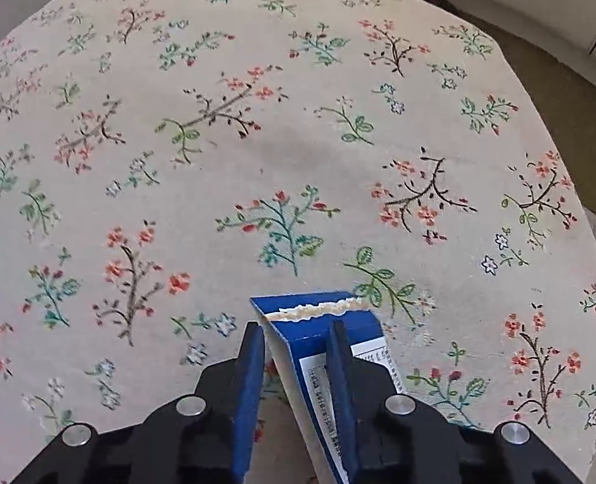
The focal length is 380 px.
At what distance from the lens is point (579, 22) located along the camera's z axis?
500mm

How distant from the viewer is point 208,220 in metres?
0.18

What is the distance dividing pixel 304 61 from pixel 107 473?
0.751 ft

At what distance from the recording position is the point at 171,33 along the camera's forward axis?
0.761 feet

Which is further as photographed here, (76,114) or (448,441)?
(76,114)

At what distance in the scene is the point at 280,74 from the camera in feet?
0.70

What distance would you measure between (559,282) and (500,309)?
0.05 meters

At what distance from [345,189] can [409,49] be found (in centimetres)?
12.3

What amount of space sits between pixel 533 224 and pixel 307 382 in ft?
0.53

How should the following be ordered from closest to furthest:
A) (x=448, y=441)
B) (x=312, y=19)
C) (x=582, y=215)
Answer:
1. (x=448, y=441)
2. (x=582, y=215)
3. (x=312, y=19)

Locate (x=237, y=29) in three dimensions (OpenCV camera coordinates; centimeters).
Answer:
(-4.2, -14.7, 23.0)

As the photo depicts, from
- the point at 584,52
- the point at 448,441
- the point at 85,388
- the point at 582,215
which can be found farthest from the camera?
the point at 584,52

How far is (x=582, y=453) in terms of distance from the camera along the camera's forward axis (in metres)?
0.13

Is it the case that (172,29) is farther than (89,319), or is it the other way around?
(172,29)

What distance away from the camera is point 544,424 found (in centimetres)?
13.4

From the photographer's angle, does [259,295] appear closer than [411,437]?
No

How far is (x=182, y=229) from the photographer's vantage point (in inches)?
7.01

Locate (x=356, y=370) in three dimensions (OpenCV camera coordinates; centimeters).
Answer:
(1.5, 3.3, 9.2)

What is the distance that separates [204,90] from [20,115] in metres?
0.15

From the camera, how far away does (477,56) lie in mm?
232

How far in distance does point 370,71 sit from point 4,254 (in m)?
0.25

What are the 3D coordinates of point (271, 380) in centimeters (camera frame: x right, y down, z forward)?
(-1.1, 5.7, 14.9)

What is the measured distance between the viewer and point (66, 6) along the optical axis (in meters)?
0.29
